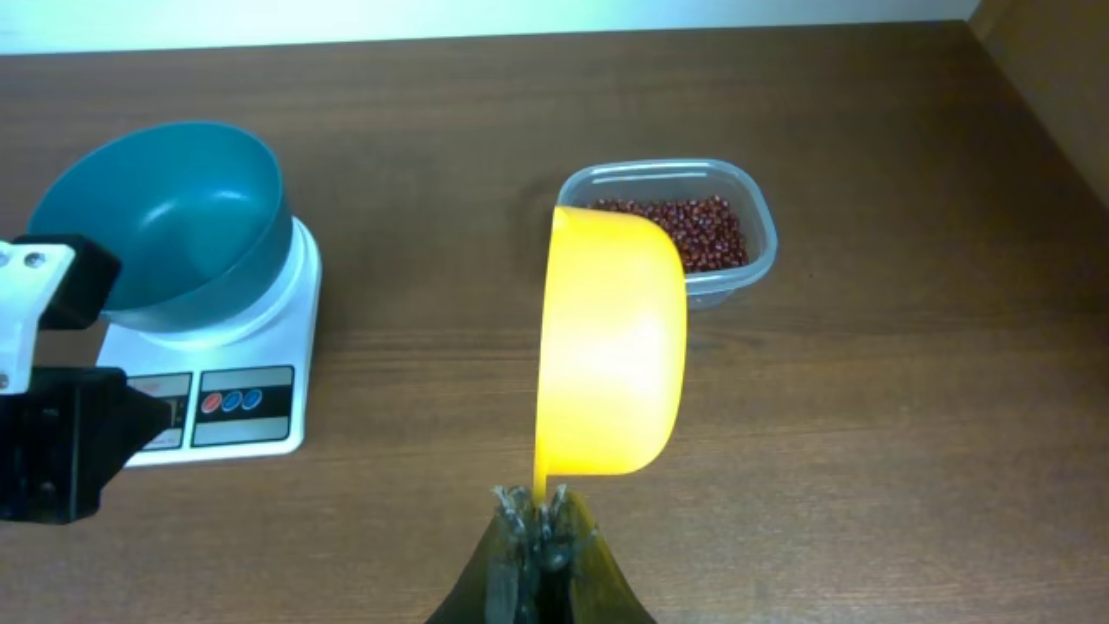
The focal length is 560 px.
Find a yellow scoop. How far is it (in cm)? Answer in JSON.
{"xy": [614, 300], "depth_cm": 9.5}
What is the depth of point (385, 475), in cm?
39.6
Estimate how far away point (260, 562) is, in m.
0.367
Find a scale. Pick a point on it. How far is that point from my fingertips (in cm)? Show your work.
Where the fingertips would meet: at (548, 517), depth ~ 9.5 cm
Scale: at (226, 370), depth ~ 41.2 cm
Forward = object depth - fingertip depth = 41.2 - 9.5 = 31.7 cm
Right of the fingertips ~ -23.8 cm
Down from the fingertips ~ 0.9 cm
Straight-line distance = sqrt(forward**2 + right**2 + down**2) = sqrt(31.7**2 + (-23.8)**2 + 0.9**2) = 39.7 cm
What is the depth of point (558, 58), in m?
0.638
